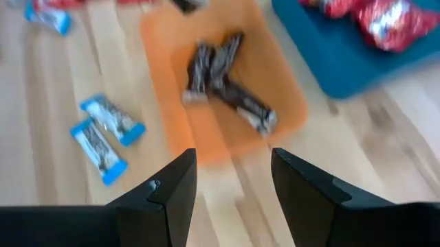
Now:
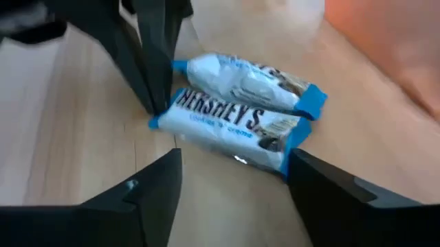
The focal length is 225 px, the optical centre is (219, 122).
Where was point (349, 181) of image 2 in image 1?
on the gripper
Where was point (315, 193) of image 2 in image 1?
on the gripper
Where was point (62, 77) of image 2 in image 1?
[39, 106]
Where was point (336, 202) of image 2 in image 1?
on the gripper
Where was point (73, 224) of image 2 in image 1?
on the gripper
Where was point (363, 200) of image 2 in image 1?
on the gripper
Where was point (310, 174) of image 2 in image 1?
on the gripper
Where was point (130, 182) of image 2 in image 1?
on the gripper
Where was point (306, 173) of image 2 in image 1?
on the gripper
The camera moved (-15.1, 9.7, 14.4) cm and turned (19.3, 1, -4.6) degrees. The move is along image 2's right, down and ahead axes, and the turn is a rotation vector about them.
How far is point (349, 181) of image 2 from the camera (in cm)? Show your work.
Match in image 1: it moves with the camera, so can't triangulate
Depth by eye ~ 7.2 cm
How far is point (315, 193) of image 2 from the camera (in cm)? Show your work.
Match in image 1: it moves with the camera, so can't triangulate
Depth by eye ~ 8.1 cm
